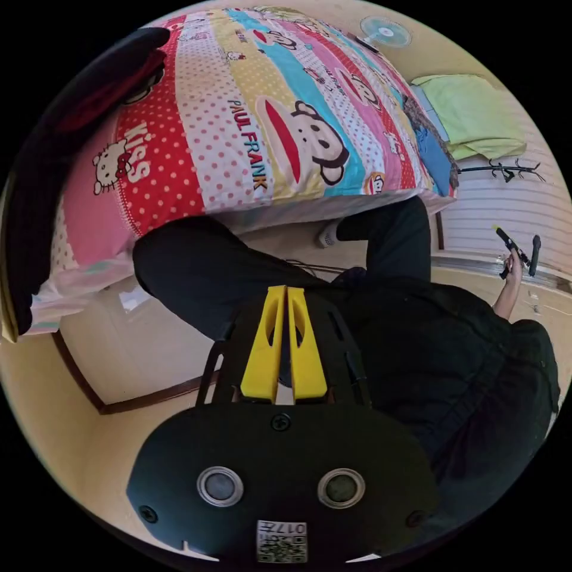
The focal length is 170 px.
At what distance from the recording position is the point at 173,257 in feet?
0.695

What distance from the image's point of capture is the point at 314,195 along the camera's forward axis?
0.298 m

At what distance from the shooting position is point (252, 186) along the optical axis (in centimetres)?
22.6

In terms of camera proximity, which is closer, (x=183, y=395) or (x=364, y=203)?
(x=364, y=203)

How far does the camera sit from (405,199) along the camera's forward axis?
0.453m

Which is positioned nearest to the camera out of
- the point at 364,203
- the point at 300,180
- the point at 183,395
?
the point at 300,180

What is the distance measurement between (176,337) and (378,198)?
1087mm

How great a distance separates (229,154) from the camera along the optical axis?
0.183m

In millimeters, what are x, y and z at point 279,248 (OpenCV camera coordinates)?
(-46, -229, 866)

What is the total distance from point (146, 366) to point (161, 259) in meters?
0.962

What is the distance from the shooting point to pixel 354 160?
10.66 inches

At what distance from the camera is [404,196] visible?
42.7cm

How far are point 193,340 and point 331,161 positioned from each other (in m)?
0.984

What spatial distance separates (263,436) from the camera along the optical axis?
42mm

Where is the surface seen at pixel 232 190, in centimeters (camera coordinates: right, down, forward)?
(-8.3, -15.0, 21.4)

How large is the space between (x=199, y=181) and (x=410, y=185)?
1.983 feet

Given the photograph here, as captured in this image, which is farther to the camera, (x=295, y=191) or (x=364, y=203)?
(x=364, y=203)

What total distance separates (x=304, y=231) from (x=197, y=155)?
77.6 centimetres

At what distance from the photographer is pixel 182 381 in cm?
84.3

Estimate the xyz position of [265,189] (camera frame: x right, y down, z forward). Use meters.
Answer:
(-0.037, -0.165, 0.239)

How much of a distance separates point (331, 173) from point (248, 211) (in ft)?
0.584

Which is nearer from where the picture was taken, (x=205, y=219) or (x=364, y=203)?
(x=205, y=219)

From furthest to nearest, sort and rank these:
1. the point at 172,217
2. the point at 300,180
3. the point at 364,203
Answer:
1. the point at 364,203
2. the point at 300,180
3. the point at 172,217
